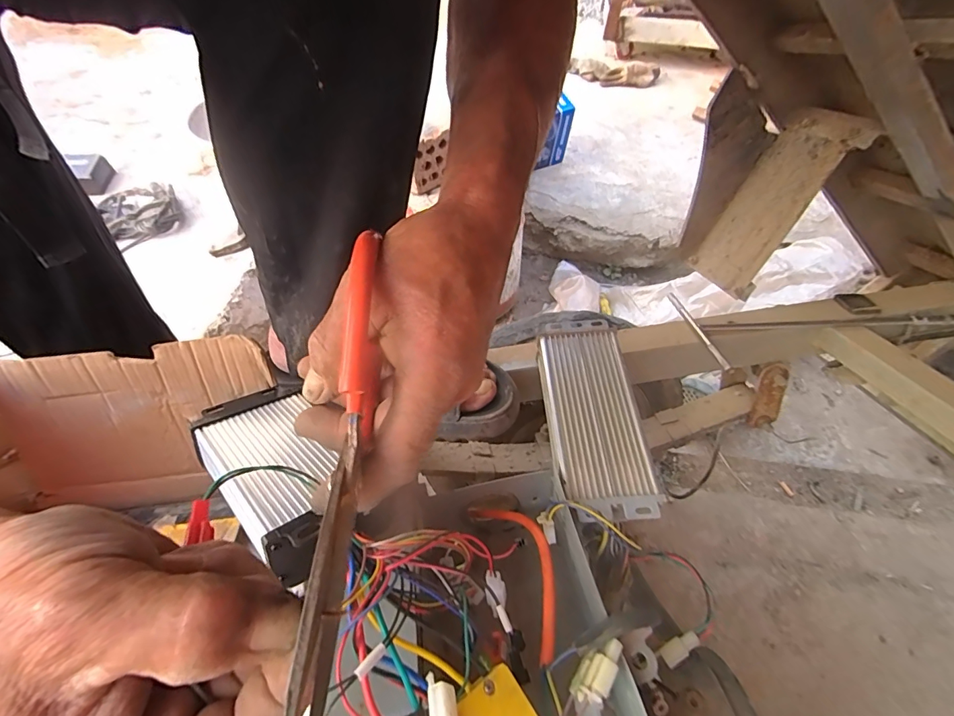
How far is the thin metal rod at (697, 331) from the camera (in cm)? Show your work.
Endpoints: (669, 293), (728, 370)
Actual size ≈ 11.5 cm
Size in pixels = √((728 − 669)² + (370 − 293)²) = 97 px
Focal length ≈ 440 px
Distance = focal length × actual size ÷ size in pixels = 440 × 11.5 ÷ 97 = 52.2 cm
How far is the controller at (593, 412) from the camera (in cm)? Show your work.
Endpoints: (565, 332), (620, 521)
Actual size ≈ 18.7 cm
Size in pixels = √((620 − 565)² + (521 − 332)²) = 197 px
Distance = focal length × actual size ÷ size in pixels = 440 × 18.7 ÷ 197 = 41.8 cm
